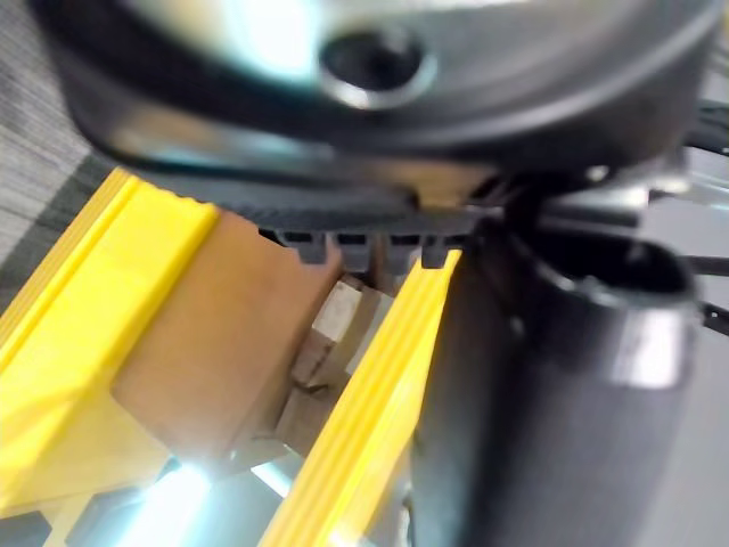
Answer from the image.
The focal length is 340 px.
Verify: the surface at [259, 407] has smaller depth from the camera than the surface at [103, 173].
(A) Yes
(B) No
(A) Yes

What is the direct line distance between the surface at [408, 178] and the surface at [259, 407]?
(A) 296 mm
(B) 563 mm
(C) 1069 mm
(B) 563 mm

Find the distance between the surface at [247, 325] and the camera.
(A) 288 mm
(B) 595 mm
(B) 595 mm

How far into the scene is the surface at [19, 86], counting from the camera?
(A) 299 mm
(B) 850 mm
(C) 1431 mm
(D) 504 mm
(D) 504 mm

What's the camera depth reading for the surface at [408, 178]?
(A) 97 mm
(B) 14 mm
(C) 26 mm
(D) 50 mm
(D) 50 mm

